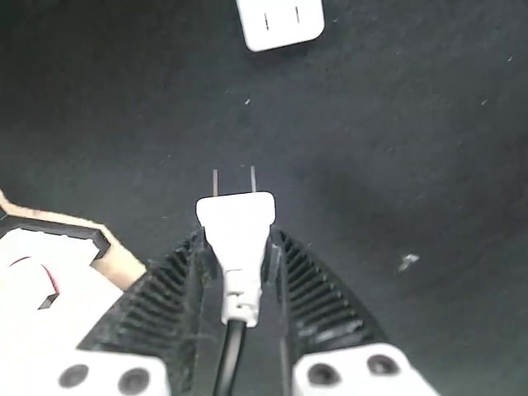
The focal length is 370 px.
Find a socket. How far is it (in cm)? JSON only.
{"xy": [280, 20], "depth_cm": 14.3}
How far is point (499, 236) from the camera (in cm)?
20.7
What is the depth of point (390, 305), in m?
0.236
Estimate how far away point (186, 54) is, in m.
0.170
